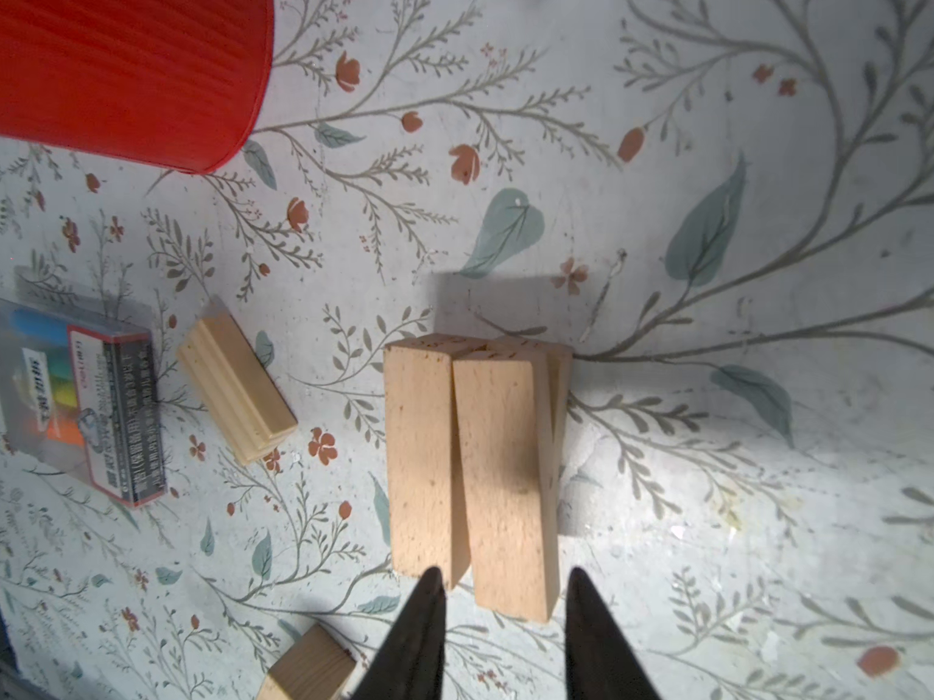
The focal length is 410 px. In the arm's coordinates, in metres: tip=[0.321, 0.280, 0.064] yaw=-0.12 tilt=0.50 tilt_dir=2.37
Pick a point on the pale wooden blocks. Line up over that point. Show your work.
Pale wooden blocks: at (423, 455)
Spot straight below the gripper: (535, 531)
Error right in the picture ≈ -0.037 m
Error up in the picture ≈ 0.016 m
Picture right, in the arm's axes = (cos(yaw), sin(yaw)) = (cos(-0.12), sin(-0.12)) = (0.993, -0.120)
Picture up, in the arm's axes = (-sin(yaw), cos(yaw)) = (0.120, 0.993)
Move = error right × picture right + error up × picture up = -0.037 × (0.993, -0.120) + 0.016 × (0.120, 0.993) = (-0.035, 0.020) m
Target = tip + move = (0.321, 0.280) + (-0.035, 0.020) = (0.286, 0.300) m
Length of the move = √((-0.035)² + 0.020²) = 0.040 m
Already lined up (within 0.02 m)? 0.040 ≥ 0.02, so no
